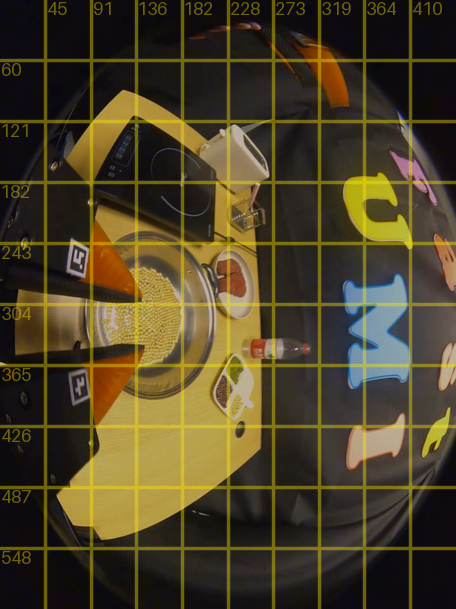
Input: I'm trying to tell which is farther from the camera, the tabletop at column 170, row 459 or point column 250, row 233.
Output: point column 250, row 233
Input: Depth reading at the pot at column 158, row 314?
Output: 35.9 cm
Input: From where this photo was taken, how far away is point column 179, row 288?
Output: 40.0 cm
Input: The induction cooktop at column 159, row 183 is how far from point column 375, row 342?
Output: 77.0 cm
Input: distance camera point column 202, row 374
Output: 45.4 cm
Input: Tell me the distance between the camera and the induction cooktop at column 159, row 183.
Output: 32.7 cm
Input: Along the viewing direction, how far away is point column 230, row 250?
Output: 58.4 cm
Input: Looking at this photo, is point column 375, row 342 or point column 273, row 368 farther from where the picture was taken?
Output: point column 273, row 368
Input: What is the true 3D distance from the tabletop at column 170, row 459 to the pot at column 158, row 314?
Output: 30.3 cm
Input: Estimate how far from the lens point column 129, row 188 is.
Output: 26.9 cm
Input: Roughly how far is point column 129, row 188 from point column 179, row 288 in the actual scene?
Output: 22.9 cm
